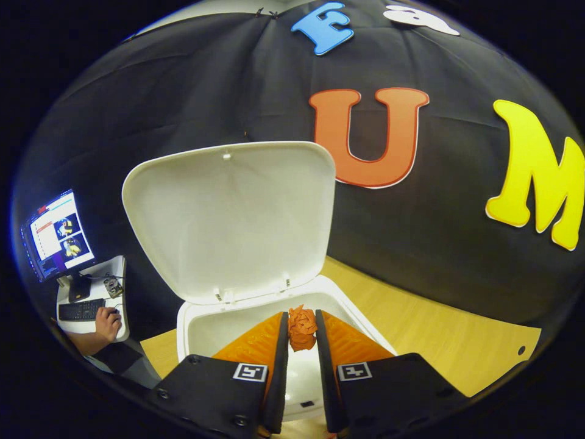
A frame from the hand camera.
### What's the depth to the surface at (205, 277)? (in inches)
around 8.2 in

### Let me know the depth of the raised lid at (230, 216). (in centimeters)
around 18.6 cm

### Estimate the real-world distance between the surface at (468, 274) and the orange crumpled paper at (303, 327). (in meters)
around 0.495 m

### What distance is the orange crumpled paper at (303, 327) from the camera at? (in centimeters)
around 11.8 cm

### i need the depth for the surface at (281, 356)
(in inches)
around 3.2 in

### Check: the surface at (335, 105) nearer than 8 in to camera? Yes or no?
no

